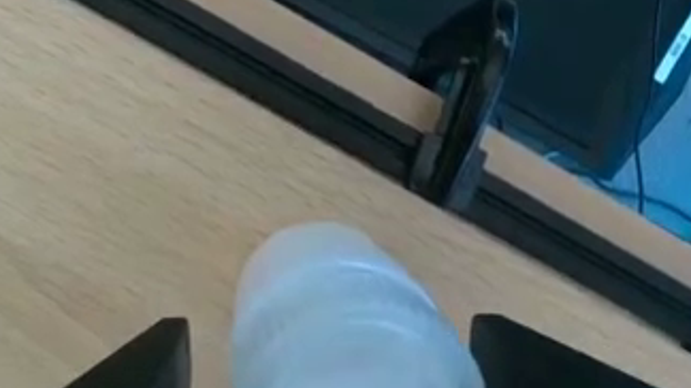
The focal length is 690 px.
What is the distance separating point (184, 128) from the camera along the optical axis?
5.31 inches

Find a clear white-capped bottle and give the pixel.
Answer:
(357,382)

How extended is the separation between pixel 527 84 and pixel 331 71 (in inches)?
16.70

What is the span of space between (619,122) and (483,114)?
0.47 meters

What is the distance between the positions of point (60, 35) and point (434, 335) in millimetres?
92

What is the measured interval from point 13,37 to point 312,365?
0.297 ft

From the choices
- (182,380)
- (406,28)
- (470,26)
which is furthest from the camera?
(406,28)

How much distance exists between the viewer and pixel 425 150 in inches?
10.39

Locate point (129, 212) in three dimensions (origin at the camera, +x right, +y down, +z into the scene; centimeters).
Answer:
(-4.4, 0.4, 13.5)

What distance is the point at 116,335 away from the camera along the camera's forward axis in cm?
13.7

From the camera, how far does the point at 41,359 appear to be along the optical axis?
0.14 metres

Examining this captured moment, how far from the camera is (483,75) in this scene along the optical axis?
25.4 cm

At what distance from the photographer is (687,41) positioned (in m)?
0.68

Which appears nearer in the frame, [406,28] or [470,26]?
[470,26]

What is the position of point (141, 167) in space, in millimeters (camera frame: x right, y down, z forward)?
(-41, -5, 135)

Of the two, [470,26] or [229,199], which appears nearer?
[229,199]

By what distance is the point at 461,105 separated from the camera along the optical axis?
0.851 ft

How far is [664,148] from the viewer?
1.20 meters
